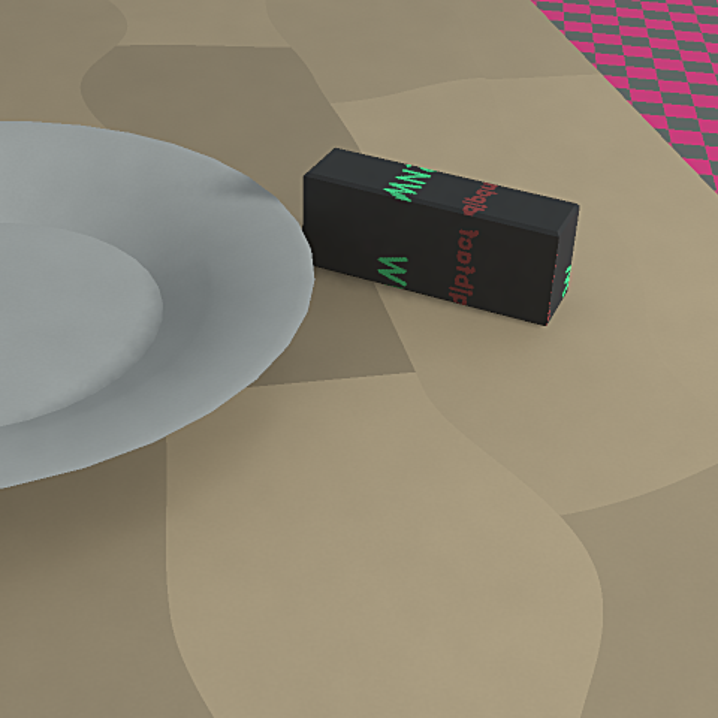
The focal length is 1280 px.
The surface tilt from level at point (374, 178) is 0 degrees.
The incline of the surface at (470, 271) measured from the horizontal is 90 degrees.
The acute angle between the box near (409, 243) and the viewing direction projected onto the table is 67 degrees.
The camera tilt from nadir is 56 degrees.
